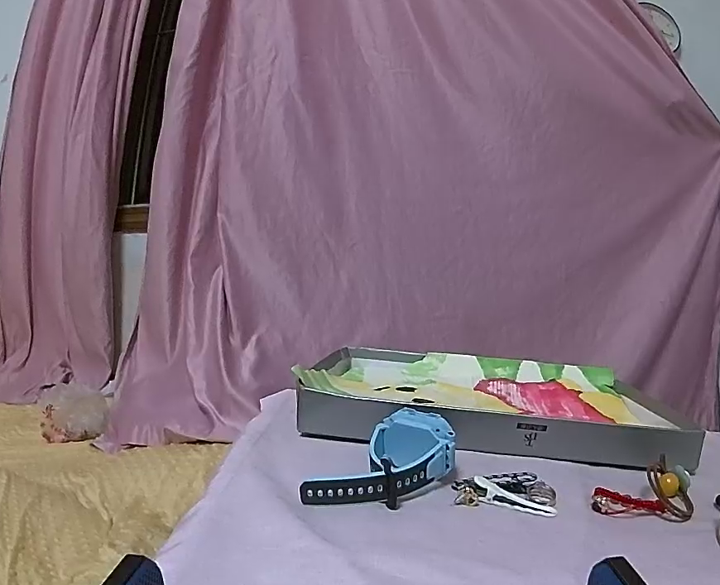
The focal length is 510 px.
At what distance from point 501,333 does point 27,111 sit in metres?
1.63

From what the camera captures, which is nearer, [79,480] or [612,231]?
[79,480]

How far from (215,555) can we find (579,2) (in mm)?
1499

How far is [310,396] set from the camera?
0.37 meters

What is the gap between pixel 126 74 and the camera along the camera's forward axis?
1.31m

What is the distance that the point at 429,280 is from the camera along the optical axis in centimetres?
118.8

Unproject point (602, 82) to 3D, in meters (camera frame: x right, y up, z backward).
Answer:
(0.616, 0.595, -1.169)

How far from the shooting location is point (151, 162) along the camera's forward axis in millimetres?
1369

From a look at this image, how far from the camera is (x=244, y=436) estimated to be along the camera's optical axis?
35.8 cm

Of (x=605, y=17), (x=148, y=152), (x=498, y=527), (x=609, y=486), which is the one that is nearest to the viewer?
(x=498, y=527)

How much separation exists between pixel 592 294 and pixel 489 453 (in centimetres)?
96.3

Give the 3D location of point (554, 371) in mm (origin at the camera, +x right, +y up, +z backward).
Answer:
(233, -88, -575)

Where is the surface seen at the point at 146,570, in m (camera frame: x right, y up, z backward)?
(-0.046, -0.056, -0.089)

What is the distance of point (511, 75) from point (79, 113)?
1.18 meters

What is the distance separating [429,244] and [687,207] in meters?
0.72

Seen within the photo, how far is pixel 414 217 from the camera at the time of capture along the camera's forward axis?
119.8 centimetres

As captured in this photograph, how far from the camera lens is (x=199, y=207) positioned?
117.1cm

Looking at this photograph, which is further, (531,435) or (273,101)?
(273,101)

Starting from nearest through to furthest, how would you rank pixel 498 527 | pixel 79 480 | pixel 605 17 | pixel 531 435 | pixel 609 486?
pixel 498 527 → pixel 609 486 → pixel 531 435 → pixel 79 480 → pixel 605 17

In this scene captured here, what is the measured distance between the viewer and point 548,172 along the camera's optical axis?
3.923 ft

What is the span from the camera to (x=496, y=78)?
1203 mm

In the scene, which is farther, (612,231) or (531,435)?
(612,231)

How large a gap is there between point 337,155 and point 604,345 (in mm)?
794
